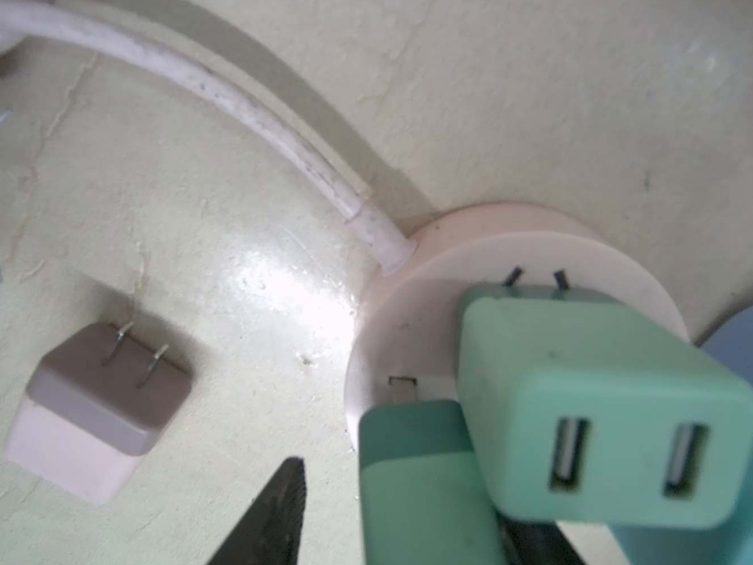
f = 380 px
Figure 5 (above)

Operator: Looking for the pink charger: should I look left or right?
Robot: Left
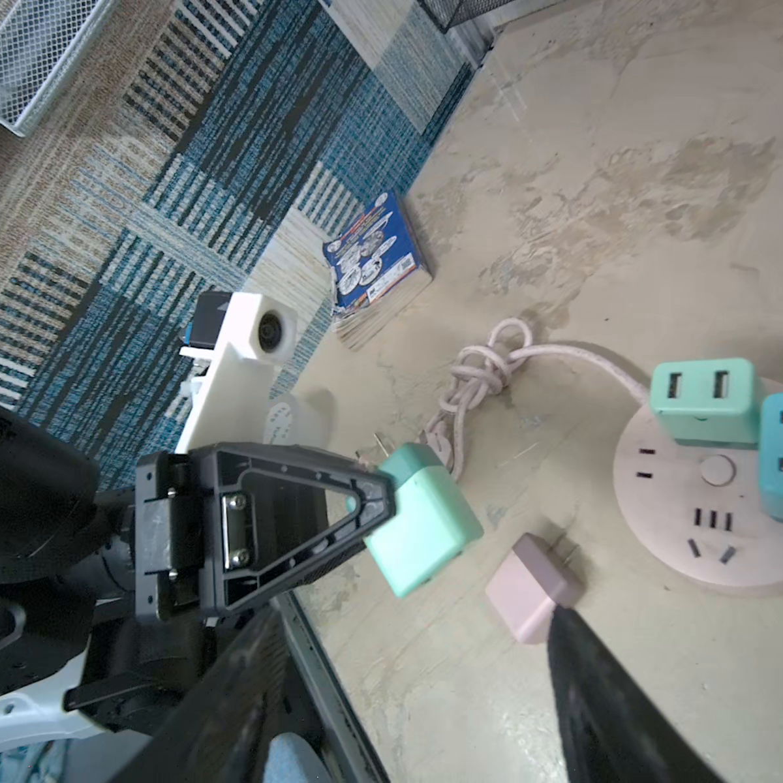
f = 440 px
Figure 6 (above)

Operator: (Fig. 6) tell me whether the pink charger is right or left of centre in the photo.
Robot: Right
